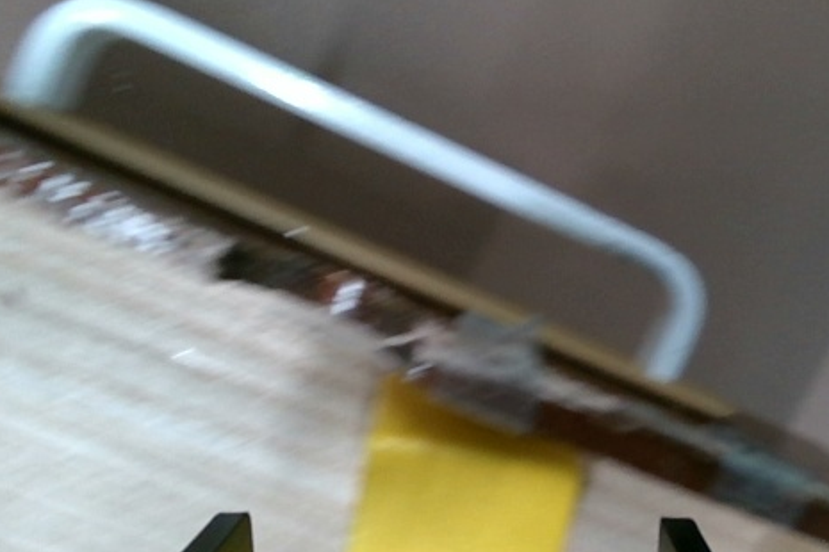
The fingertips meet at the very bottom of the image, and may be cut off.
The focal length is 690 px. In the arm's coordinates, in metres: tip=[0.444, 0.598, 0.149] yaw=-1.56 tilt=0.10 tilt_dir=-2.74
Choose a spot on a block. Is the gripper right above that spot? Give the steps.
Block: at (457, 542)
Going straight down, the gripper lands at: (463, 534)
Offset right in the picture ≈ -0.002 m
Offset up in the picture ≈ 0.000 m
Picture right, in the arm's axes = (cos(yaw), sin(yaw)) = (cos(-1.56), sin(-1.56)) = (0.011, -1.000)
Picture up, in the arm's axes = (-sin(yaw), cos(yaw)) = (1.000, 0.011)
Move = offset right × picture right + offset up × picture up = -0.002 × (0.011, -1.000) + 0.000 × (1.000, 0.011) = (0.000, 0.002) m
Target = tip + move = (0.444, 0.598) + (0.000, 0.002) = (0.444, 0.600) m
Length of the move = √(0.000² + 0.002²) = 0.002 m
Lined up (within 0.02 m)? 0.002 < 0.02, so yes
